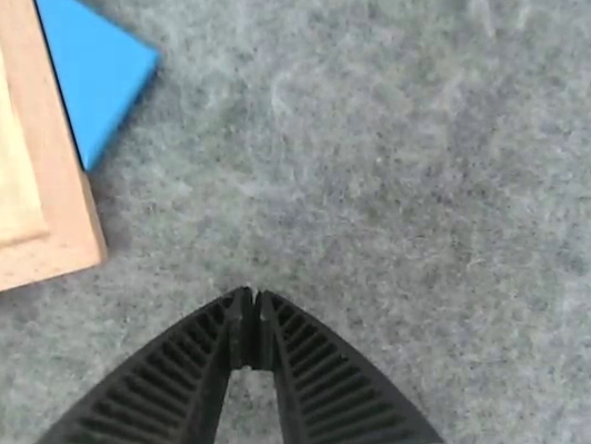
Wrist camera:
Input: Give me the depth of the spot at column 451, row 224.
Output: 150 millimeters
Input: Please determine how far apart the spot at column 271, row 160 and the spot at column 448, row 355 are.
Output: 76 millimeters
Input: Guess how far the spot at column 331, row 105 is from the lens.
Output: 142 millimeters
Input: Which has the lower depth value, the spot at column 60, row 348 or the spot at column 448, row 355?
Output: The spot at column 60, row 348
